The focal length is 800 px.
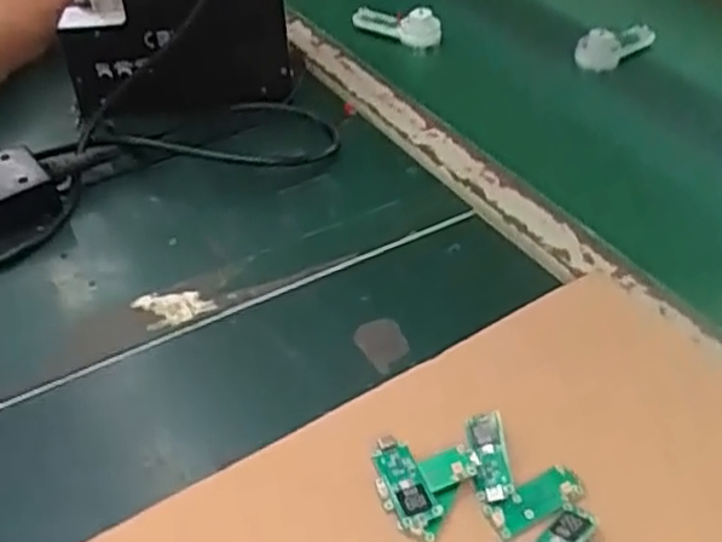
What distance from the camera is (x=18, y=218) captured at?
0.55 m

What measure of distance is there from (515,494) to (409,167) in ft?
0.95

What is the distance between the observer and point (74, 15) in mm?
619

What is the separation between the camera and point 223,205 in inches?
22.21

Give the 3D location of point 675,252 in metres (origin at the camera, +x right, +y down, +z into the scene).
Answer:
(0.330, -0.020, 0.838)

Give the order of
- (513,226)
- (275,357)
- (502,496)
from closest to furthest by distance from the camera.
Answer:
(502,496) < (275,357) < (513,226)

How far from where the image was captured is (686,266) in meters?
0.84

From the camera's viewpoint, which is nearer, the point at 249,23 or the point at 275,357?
the point at 275,357

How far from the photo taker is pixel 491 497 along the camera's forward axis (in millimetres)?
385

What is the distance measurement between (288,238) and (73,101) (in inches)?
9.13

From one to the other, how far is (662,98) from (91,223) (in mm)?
532

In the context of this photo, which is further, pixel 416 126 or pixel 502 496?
pixel 416 126

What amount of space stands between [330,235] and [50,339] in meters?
0.19

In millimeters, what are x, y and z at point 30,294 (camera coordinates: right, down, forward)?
(-206, 15, 506)

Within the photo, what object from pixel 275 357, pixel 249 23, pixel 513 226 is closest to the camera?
pixel 275 357

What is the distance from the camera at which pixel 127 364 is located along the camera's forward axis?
471mm

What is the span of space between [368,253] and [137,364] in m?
0.16

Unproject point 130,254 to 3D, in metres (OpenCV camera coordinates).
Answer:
(-0.153, -0.011, 0.535)

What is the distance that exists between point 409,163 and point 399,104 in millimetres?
83

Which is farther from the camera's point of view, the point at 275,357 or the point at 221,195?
the point at 221,195

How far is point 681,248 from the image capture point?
2.738ft

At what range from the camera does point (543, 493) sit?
1.265 ft

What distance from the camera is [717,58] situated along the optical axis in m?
0.89
